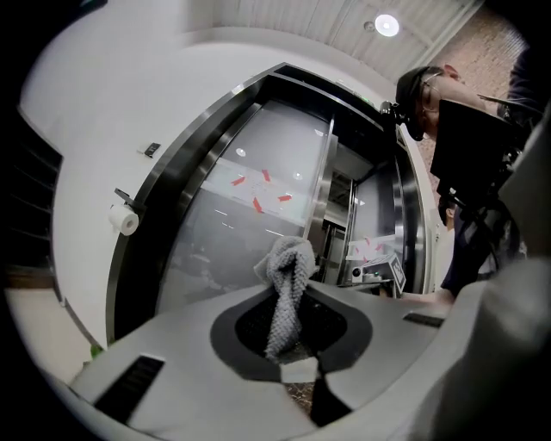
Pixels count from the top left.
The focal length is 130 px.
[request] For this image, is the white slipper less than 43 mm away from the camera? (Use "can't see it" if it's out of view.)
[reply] can't see it
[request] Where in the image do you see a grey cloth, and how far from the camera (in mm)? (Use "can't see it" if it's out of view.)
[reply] (288,263), 98 mm
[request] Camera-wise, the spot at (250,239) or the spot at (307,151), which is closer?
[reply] The spot at (250,239)
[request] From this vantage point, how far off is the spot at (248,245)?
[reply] 634 mm
